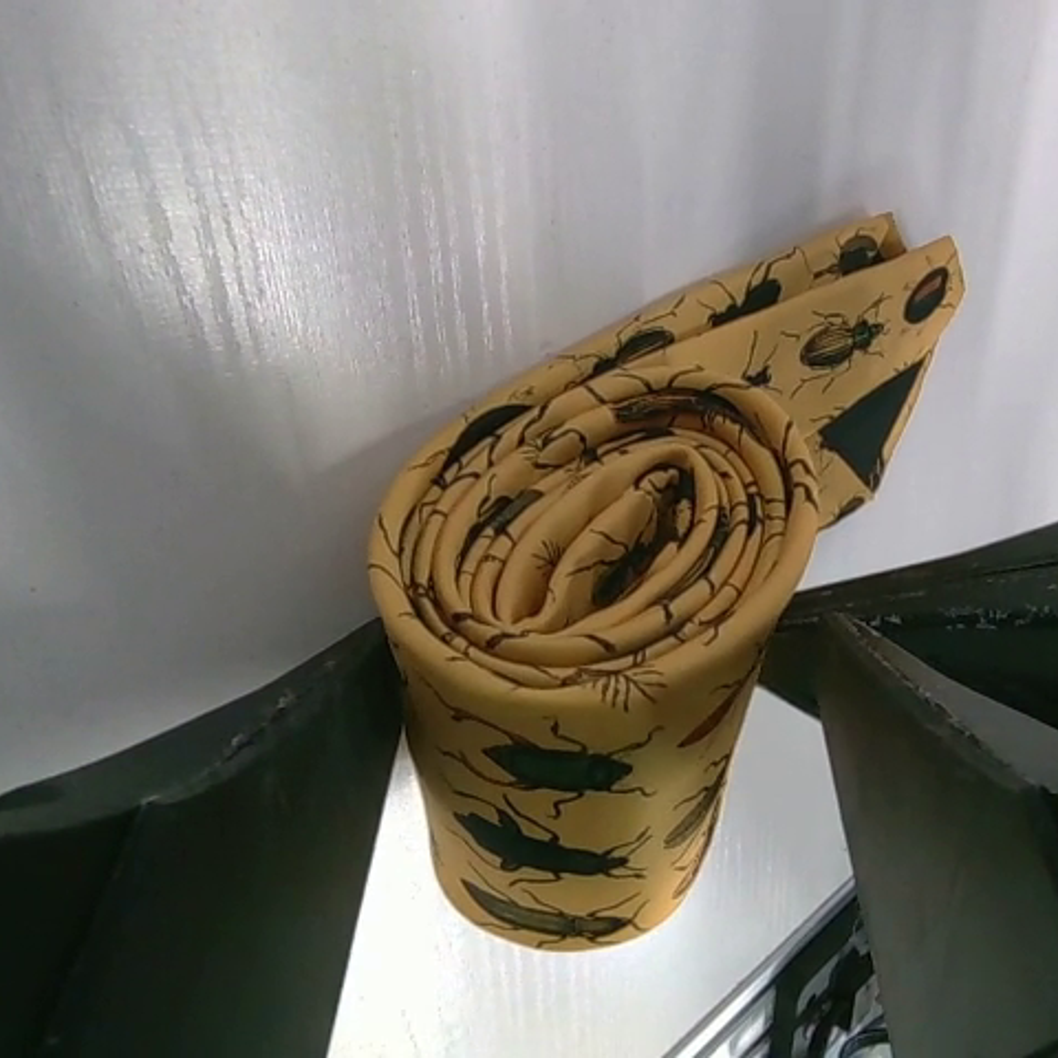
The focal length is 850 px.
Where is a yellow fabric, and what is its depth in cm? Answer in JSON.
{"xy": [594, 545], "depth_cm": 13.2}
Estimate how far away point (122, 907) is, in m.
0.064
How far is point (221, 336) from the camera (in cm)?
11.0
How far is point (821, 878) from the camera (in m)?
0.315
